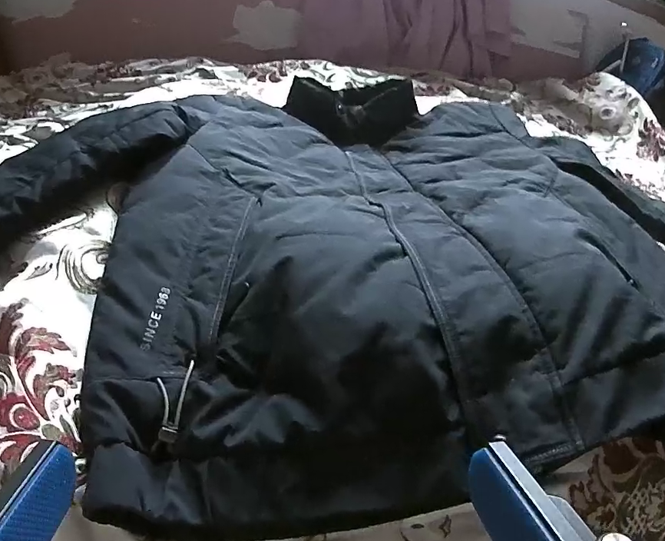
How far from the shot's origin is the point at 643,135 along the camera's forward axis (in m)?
1.051

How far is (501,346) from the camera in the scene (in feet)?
0.793

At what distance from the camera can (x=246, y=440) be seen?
0.719 ft

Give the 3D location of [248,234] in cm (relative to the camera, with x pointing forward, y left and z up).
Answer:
(33.2, 6.0, 2.6)

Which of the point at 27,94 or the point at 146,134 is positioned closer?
the point at 146,134

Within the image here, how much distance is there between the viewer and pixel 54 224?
350mm

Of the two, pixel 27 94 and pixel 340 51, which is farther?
pixel 340 51

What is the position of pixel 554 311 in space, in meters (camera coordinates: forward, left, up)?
(0.244, -0.125, -0.021)

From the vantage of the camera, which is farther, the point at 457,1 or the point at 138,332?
the point at 457,1

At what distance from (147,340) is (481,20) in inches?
56.83

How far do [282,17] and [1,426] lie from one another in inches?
55.96

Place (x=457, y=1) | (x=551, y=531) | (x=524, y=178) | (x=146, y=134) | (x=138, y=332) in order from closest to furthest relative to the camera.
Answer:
(x=551, y=531), (x=138, y=332), (x=146, y=134), (x=524, y=178), (x=457, y=1)

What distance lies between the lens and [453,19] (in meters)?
1.284

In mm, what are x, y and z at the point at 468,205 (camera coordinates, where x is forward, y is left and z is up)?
(408, -122, 59)

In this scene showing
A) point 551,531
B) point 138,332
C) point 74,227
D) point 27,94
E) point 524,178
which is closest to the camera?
point 551,531

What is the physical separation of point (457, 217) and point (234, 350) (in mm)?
227

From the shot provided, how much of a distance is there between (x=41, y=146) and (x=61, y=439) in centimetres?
33.2

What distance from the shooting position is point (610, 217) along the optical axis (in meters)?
0.417

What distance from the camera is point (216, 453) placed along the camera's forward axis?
21.6 centimetres

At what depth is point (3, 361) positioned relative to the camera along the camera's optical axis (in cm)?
22.7

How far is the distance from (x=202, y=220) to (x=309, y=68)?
903mm

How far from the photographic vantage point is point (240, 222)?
354mm

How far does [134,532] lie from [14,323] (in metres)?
0.157
